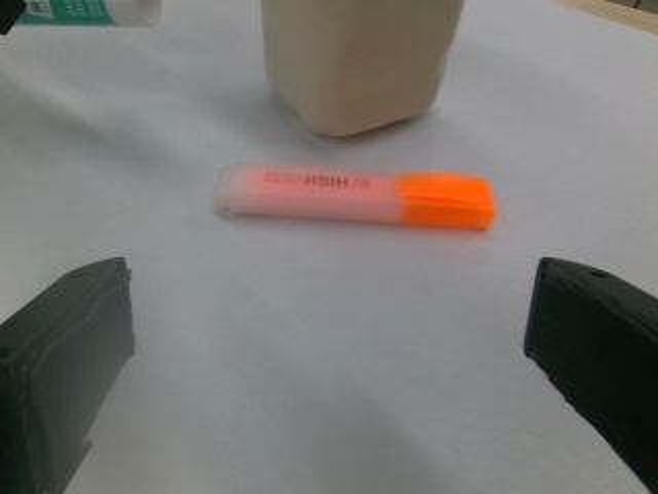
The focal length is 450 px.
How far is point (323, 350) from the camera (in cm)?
15.8
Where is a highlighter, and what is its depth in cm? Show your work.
Location: (414, 200)
Edge pixels: (216, 187), (494, 203)
Apparent size = √((494 − 216)² + (203 − 187)²) = 278 px
True size ≈ 11.9 cm
Distance = focal length × true size ÷ apparent size = 450 × 11.9 ÷ 278 = 19.3 cm
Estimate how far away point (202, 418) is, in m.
0.143
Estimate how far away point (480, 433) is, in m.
0.139
